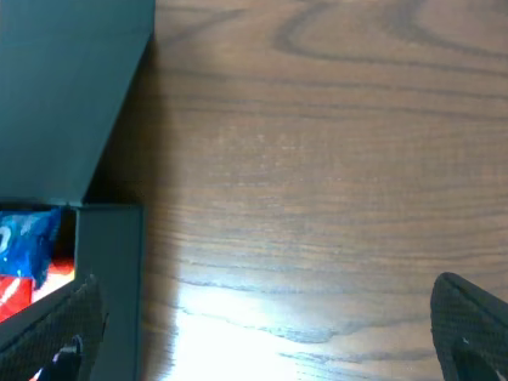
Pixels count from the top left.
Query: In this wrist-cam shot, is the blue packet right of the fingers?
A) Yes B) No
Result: B
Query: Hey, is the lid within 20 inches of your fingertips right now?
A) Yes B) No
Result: A
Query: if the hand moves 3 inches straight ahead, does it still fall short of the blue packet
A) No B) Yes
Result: B
